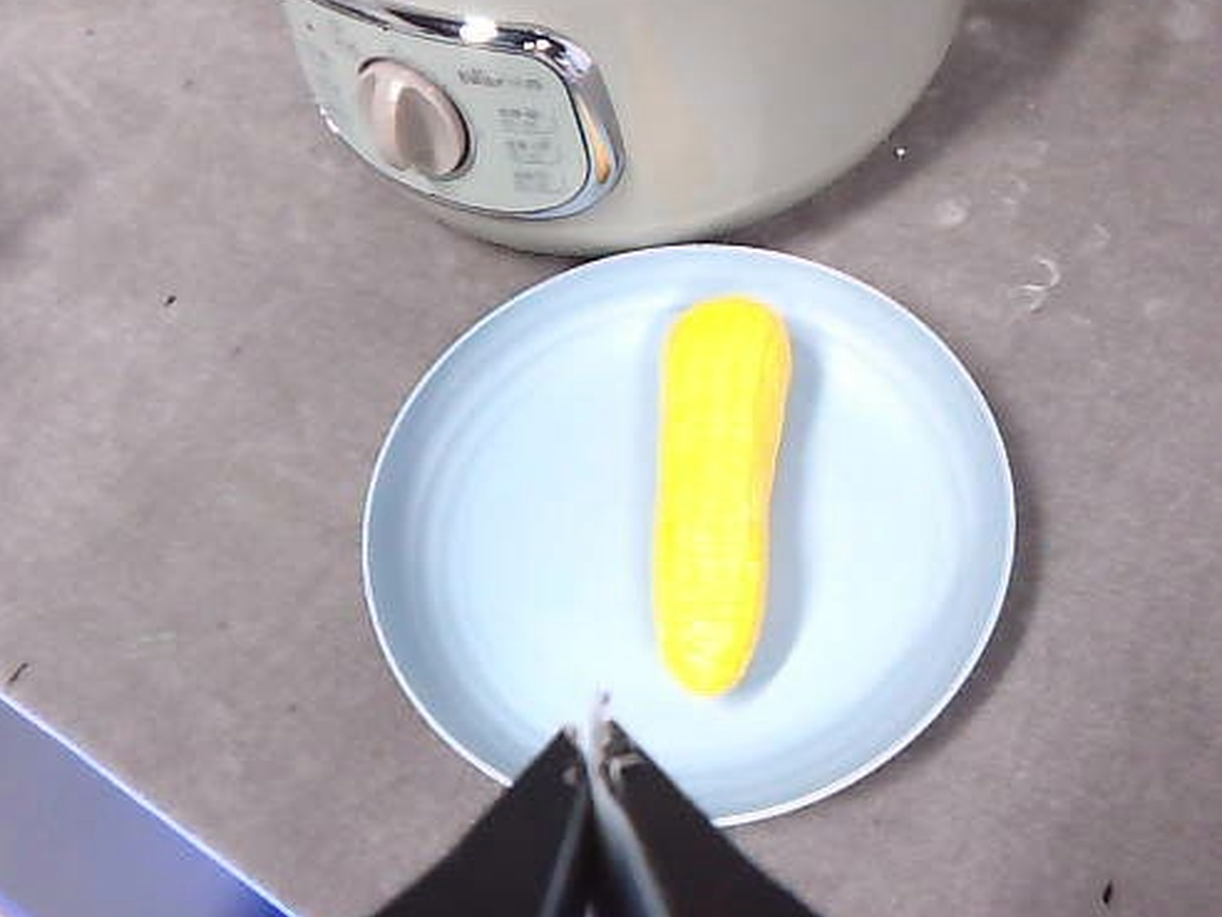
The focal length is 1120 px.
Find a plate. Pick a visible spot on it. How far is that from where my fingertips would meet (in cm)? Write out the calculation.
Where the fingertips would meet: pixel (592, 754), depth: about 13.4 cm
Plate: pixel (502, 545), depth: about 36.6 cm
Ahead = object depth - fingertip depth = 36.6 - 13.4 = 23.2 cm
Right of the fingertips: about -3.0 cm
Down from the fingertips: about -2.3 cm
Straight-line distance = sqrt(ahead^2 + right^2 + down^2) = sqrt(23.2^2 + (-3.0)^2 + (-2.3)^2) = 23.5 cm
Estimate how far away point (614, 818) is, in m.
0.10
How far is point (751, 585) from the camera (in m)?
0.32
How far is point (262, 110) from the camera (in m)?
0.49
